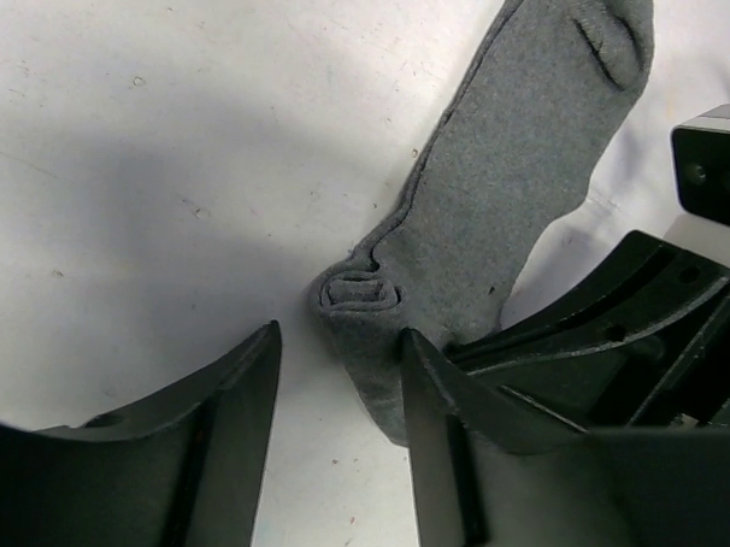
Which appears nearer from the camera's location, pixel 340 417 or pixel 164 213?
pixel 164 213

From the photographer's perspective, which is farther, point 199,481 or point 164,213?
point 164,213

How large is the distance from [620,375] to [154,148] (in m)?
0.180

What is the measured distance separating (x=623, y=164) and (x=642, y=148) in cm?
1.8

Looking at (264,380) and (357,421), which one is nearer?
(264,380)

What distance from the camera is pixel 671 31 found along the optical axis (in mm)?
231

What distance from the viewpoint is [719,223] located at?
0.662 feet

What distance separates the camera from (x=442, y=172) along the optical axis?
169 mm

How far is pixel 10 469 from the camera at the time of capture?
0.130ft

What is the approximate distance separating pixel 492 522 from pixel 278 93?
0.112 m

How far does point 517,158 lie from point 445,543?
0.493 feet

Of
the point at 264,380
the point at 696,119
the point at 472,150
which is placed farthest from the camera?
the point at 696,119

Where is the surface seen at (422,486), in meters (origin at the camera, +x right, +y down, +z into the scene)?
(0.012, 0.045, 0.099)

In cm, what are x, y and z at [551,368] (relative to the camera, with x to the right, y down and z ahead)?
(7.1, 3.6, 18.0)

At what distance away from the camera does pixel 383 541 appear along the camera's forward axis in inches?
9.39

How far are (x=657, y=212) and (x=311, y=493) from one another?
0.261 meters

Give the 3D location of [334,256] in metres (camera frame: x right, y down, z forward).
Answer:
(-0.010, -0.006, 0.156)

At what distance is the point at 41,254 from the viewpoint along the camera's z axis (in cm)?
10.6

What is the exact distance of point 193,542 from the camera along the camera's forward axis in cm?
7.4

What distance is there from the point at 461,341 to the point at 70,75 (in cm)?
16.4

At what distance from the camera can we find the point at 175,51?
10.8 cm

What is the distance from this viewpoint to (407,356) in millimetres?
130

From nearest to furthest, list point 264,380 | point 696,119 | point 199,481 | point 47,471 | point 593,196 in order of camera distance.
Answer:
point 47,471, point 199,481, point 264,380, point 696,119, point 593,196
